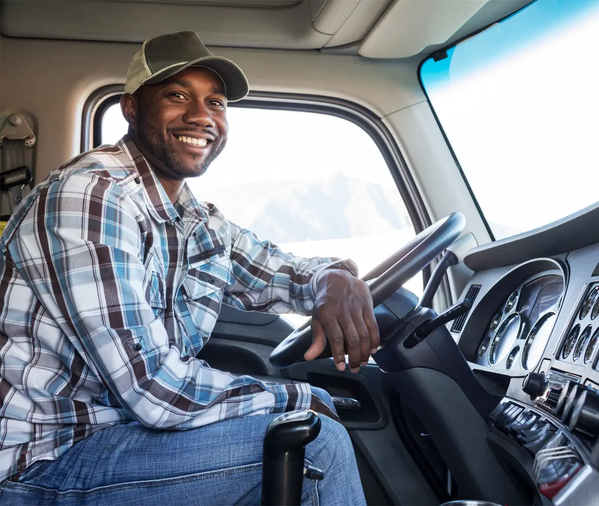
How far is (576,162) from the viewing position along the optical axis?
5.89 feet

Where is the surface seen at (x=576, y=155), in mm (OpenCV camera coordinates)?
(874, -310, 1800)

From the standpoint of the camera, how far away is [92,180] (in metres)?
1.13

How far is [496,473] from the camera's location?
4.27ft

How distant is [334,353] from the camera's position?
1186mm

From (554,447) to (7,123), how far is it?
6.55 ft

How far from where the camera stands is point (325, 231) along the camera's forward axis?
7.30 ft

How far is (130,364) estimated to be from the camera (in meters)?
1.00

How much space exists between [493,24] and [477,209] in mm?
659

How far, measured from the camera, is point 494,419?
1299 millimetres

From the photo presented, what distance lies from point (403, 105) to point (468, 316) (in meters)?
0.88

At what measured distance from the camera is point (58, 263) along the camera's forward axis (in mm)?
1046

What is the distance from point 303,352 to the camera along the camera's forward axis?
4.37ft

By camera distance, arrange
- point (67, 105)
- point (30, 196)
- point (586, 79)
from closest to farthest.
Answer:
1. point (30, 196)
2. point (586, 79)
3. point (67, 105)

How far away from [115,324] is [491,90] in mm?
1668

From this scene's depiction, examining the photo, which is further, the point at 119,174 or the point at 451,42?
the point at 451,42

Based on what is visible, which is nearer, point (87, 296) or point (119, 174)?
point (87, 296)

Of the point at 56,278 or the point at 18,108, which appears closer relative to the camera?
the point at 56,278

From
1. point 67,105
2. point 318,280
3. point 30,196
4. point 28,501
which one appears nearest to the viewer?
point 28,501

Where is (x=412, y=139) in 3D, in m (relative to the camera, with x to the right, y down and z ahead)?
(0.44, -0.44, 2.20)

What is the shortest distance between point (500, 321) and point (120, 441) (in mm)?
1132

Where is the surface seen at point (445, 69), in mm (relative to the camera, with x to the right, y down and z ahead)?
(562, -706, 2193)

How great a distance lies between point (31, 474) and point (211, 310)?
22.4 inches
